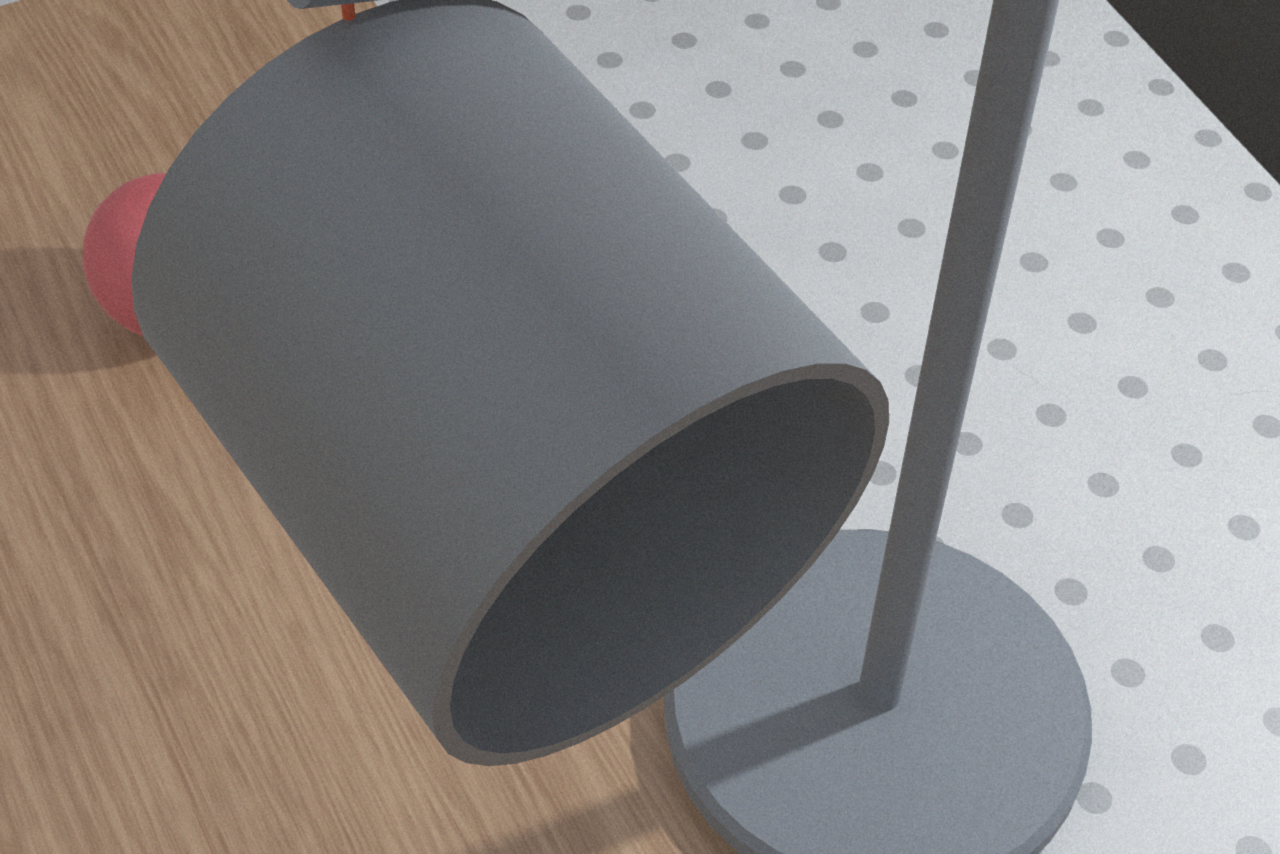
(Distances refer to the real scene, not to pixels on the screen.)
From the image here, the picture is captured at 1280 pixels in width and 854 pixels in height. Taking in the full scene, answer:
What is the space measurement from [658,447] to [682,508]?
0.01 meters

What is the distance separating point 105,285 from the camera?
713 millimetres

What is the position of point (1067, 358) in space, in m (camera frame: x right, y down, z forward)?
(0.168, -0.027, 0.754)

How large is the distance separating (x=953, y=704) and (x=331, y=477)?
1.292 feet

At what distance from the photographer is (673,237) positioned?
0.928 ft

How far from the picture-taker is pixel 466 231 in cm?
27.6

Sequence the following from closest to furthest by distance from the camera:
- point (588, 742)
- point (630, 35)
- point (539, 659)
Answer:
point (539, 659) → point (588, 742) → point (630, 35)

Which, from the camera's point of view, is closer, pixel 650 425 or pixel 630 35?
pixel 650 425

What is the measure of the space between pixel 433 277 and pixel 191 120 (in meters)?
0.59

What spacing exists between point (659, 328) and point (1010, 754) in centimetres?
39.2

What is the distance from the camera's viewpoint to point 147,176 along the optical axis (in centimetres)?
72.4

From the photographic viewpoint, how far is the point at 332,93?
291 mm

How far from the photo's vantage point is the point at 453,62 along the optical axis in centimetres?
29.6

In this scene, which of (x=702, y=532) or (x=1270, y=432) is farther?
(x=1270, y=432)

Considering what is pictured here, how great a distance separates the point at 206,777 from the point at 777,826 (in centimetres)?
18.6

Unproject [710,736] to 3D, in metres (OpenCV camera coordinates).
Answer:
(0.023, 0.100, 0.625)

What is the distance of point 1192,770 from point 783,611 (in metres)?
0.14

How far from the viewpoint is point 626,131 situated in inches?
12.03

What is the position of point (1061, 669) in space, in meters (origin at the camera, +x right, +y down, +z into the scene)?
(0.141, 0.081, 0.644)

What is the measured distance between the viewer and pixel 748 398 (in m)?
0.33

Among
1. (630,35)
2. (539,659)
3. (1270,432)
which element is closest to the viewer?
(539,659)

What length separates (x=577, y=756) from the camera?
2.083ft

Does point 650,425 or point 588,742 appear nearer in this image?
point 650,425
